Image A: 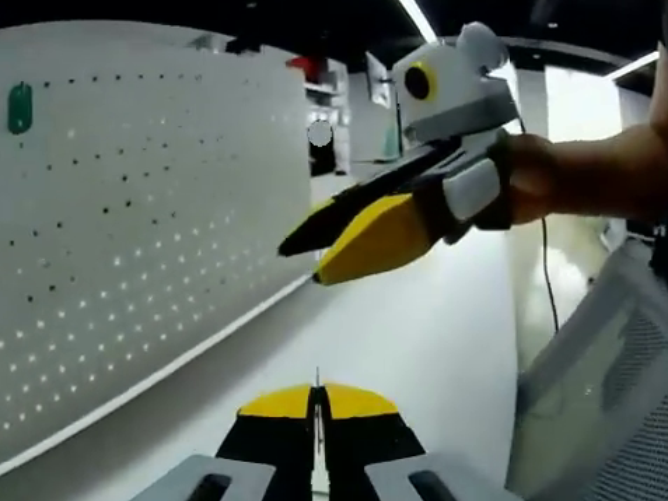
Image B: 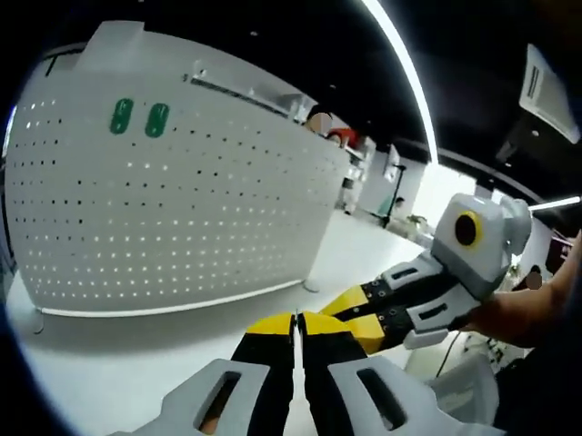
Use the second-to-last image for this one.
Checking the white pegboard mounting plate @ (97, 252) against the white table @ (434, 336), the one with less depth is the white pegboard mounting plate.
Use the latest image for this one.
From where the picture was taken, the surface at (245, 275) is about 14.9 in away.
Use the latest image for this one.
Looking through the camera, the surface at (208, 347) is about 9.6 in away.
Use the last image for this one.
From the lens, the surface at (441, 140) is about 124.4 in away.
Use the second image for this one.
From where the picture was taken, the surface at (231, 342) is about 10.7 in away.
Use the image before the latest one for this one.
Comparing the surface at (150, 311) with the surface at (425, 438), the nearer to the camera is the surface at (425, 438).
